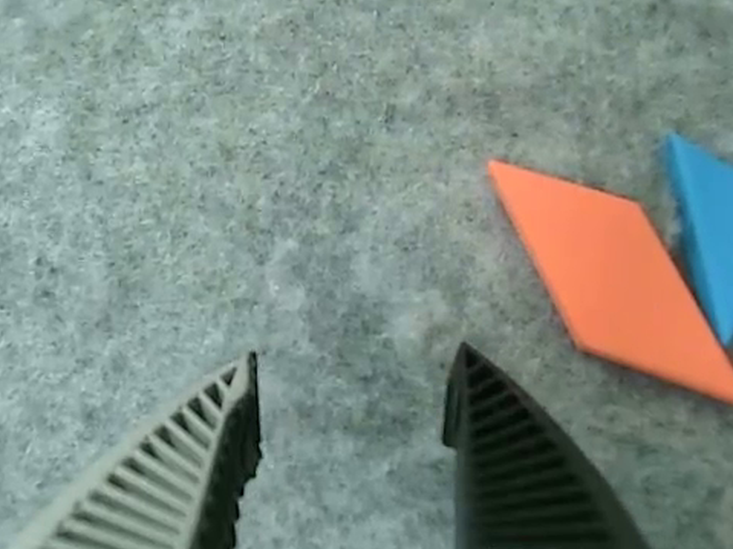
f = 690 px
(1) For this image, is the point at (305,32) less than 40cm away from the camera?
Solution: yes
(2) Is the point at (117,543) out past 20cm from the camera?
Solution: no
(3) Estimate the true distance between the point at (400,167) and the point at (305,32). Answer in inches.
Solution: 1.8
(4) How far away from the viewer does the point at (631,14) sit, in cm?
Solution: 18.1
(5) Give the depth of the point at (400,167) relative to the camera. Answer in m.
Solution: 0.177
